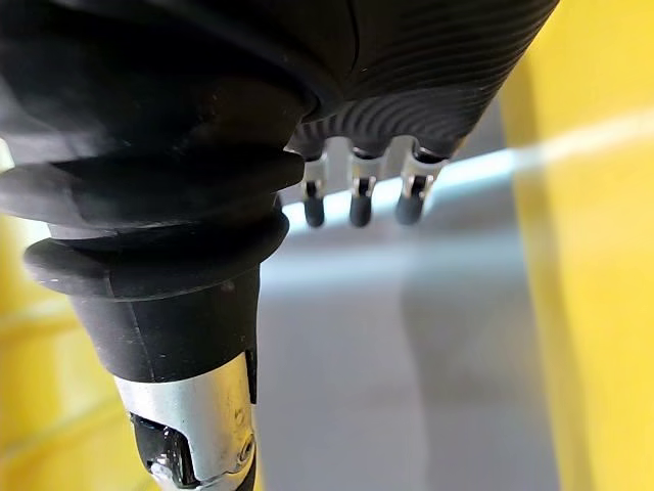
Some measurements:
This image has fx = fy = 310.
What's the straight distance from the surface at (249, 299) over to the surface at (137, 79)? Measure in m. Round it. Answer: 0.05 m
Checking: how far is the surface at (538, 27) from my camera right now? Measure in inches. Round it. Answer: 3 in
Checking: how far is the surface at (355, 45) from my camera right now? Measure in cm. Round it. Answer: 6 cm
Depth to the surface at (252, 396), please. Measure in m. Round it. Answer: 0.10 m
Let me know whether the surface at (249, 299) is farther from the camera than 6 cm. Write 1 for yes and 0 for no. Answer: 1
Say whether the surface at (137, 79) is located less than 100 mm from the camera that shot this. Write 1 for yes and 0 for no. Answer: 1
